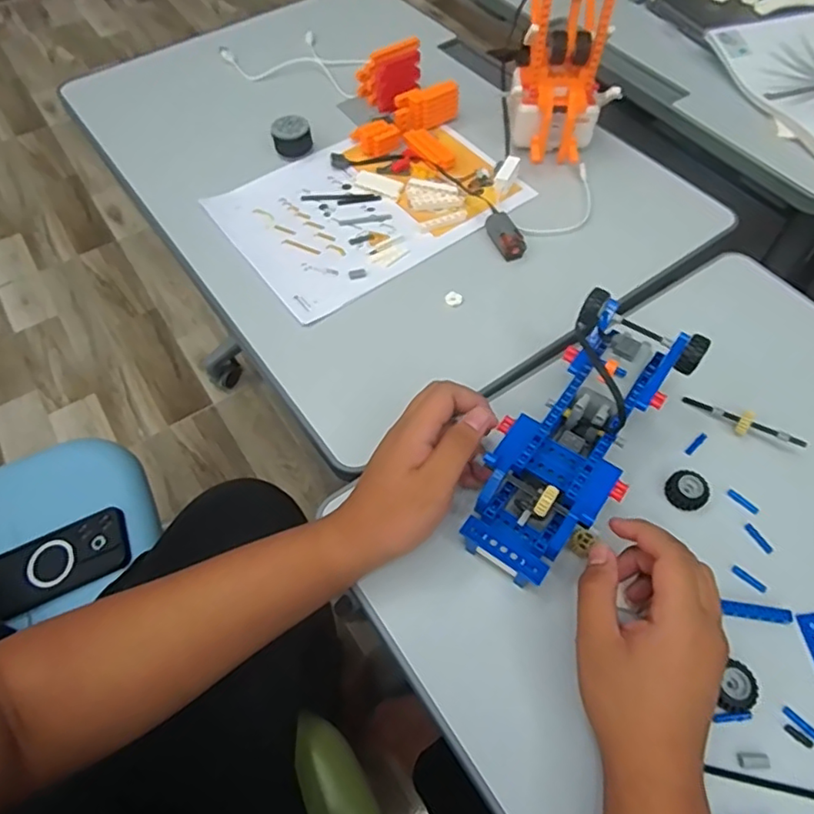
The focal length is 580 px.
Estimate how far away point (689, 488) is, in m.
0.43
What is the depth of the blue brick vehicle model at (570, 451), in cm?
41.3
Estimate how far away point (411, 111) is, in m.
0.64
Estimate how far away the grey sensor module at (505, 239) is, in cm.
57.9
